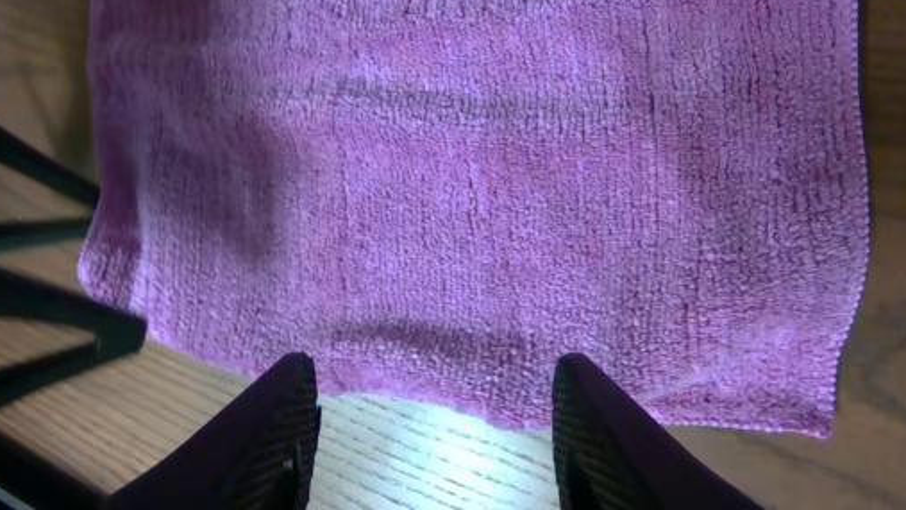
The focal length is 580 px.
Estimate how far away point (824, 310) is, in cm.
17.5
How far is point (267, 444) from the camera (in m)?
0.069
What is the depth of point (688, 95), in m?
0.188
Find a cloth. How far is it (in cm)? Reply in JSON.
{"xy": [481, 149], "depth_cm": 21.3}
